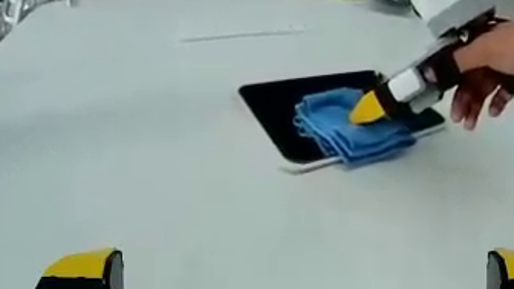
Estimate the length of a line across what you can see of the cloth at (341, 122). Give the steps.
Physical size ~ 11.0 cm
Edge pixels: (306, 95), (388, 157)
Apparent size = sqrt((388 - 306)**2 + (157 - 95)**2) = 103 px
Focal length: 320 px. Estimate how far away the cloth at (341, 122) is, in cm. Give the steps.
Depth = focal length * physical size / apparent size = 320 * 11.0 / 103 = 34.2 cm
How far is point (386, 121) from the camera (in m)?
0.33
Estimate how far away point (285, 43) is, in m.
0.58
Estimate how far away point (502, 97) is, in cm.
27.6
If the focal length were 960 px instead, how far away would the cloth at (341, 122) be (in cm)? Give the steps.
Depth = focal length * physical size / apparent size = 960 * 11.0 / 103 = 102.5 cm
